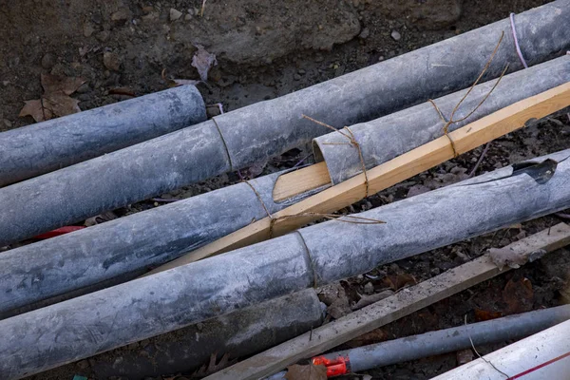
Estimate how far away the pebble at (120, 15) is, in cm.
491.0
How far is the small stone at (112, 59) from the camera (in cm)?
488.3
